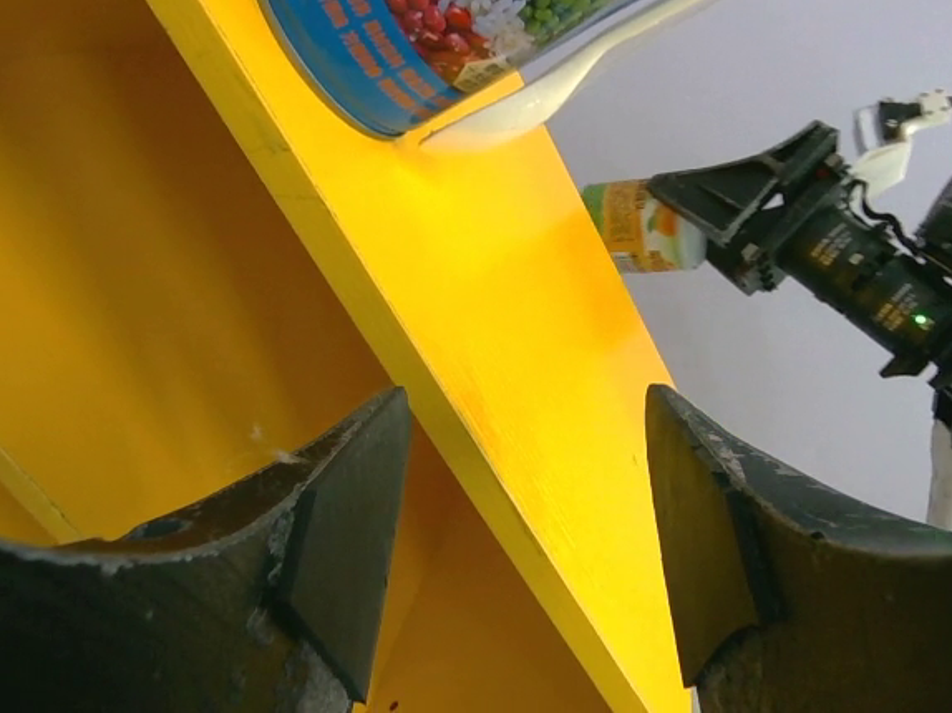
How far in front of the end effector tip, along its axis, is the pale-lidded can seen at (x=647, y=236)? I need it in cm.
27 centimetres
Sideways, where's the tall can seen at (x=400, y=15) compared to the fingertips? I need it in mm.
29 millimetres to the left
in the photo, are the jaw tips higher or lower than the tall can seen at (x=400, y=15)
lower
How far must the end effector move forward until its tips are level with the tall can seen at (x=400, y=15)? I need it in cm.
7 centimetres
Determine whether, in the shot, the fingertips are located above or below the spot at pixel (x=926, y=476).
above
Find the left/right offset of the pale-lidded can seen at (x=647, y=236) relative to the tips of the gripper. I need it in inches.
3 inches to the right
